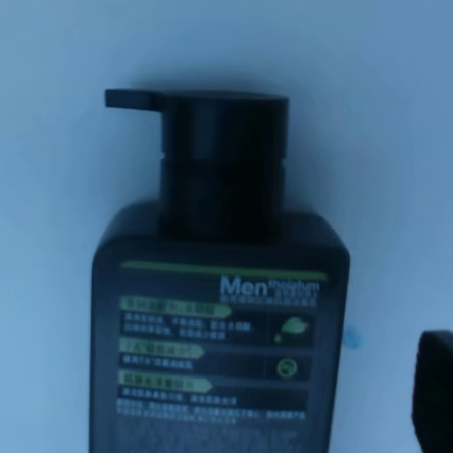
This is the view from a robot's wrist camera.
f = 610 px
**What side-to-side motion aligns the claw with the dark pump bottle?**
right: 0.4 inches

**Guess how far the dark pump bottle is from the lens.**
5.9 inches

